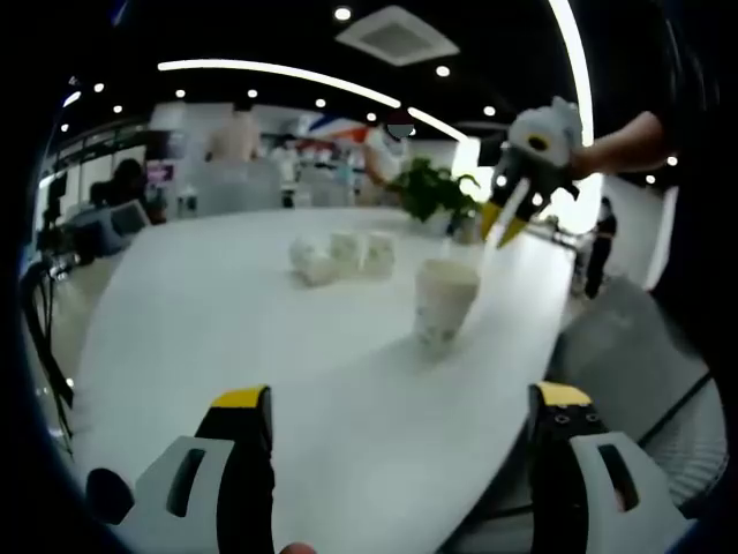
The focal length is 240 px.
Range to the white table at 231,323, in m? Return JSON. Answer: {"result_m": 0.269}
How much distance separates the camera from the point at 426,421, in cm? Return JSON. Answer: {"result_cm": 19.7}
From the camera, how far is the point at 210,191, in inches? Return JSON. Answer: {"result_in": 31.7}
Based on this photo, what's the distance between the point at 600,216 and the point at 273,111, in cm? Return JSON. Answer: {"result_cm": 687.2}
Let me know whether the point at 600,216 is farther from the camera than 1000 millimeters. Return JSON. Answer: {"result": true}
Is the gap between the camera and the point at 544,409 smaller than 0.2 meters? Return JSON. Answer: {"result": true}
